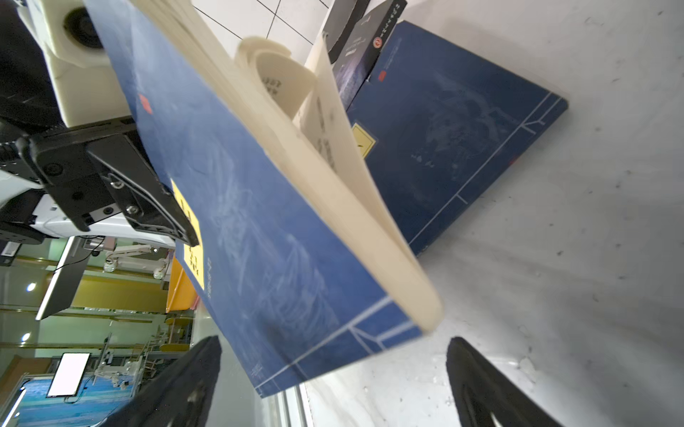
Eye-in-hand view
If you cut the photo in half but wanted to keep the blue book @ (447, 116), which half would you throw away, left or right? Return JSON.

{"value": "left"}

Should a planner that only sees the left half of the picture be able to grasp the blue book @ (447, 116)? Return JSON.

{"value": "no"}

